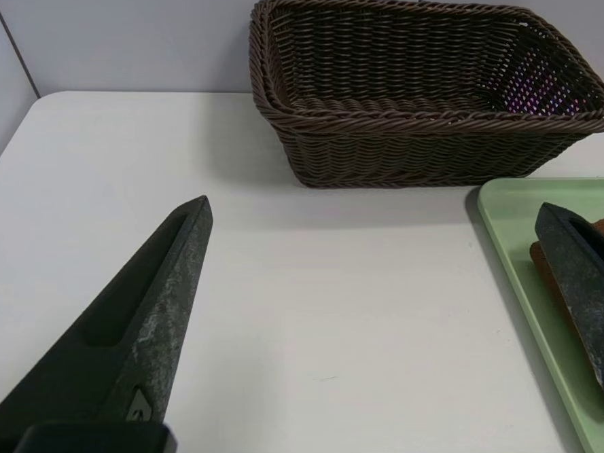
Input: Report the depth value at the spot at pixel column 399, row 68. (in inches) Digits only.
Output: 18.4
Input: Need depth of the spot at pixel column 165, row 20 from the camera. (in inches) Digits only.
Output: 17.5
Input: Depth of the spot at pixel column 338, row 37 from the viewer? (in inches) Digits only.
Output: 17.4
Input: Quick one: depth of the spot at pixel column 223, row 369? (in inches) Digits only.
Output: 11.2
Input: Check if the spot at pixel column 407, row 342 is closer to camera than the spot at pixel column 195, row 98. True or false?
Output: true
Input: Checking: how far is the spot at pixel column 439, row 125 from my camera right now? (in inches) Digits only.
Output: 12.2
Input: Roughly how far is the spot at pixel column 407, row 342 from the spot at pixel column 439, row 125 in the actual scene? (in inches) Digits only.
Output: 6.1
